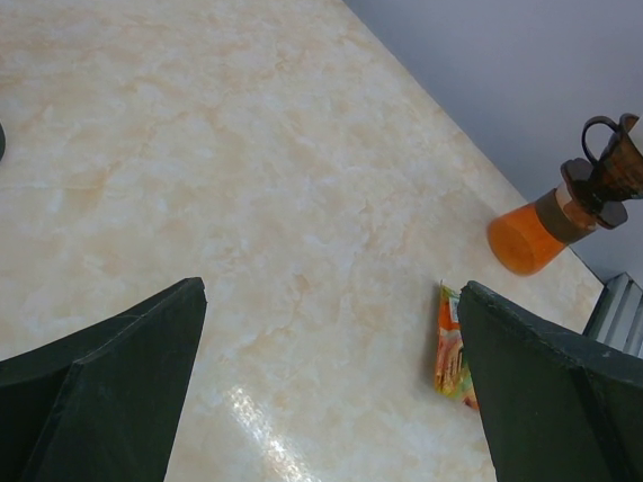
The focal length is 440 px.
### What depth does the camera see pixel [340, 225] at? A rough figure will do.
485 mm

### Give the range difference of pixel [588, 332] relative to pixel [140, 268]. A rough figure will do.
240 mm

### Tell me if pixel [337, 326] is nearer to the camera than 190 mm. Reply YES or NO.
NO

